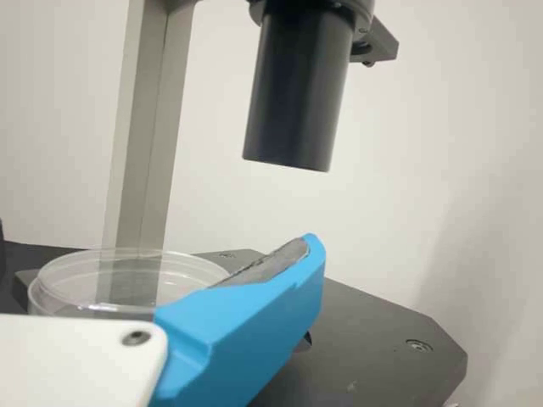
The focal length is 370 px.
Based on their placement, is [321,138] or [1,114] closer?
[321,138]

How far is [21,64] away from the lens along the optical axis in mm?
783

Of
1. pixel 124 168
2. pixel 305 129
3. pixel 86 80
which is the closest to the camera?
pixel 305 129

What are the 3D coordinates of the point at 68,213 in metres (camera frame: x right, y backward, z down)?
(-0.441, -0.807, 0.023)

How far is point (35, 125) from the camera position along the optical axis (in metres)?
0.794

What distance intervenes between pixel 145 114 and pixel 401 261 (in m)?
0.275

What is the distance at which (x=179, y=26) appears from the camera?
0.281 m

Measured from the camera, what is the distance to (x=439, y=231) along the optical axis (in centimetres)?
35.0

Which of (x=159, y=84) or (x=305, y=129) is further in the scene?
(x=159, y=84)

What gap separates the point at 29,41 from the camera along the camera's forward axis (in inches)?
30.54

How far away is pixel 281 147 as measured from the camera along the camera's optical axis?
0.164 metres

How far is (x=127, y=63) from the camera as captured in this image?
27.2cm

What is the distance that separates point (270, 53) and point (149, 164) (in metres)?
0.162

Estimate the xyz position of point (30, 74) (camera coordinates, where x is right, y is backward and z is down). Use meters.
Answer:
(-0.504, -0.782, -0.269)

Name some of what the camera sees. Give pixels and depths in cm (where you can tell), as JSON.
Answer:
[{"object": "dish", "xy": [120, 275]}, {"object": "dark tube", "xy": [297, 85], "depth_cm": 16.1}]

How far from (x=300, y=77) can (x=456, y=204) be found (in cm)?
24.4

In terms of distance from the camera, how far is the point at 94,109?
77.2 centimetres

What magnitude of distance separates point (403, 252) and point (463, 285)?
0.194 ft
